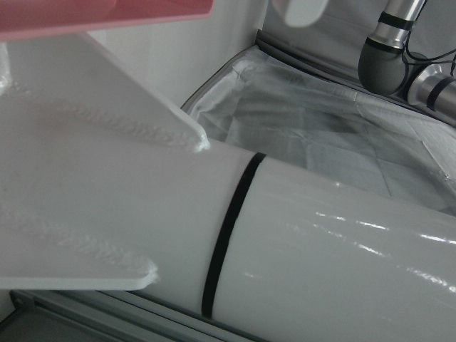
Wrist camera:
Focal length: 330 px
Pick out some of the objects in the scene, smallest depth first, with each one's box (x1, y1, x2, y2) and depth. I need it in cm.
1. white metal pipe: [369, 0, 425, 50]; 78.3 cm
2. silver plastic sheet: [184, 47, 456, 215]; 90.5 cm

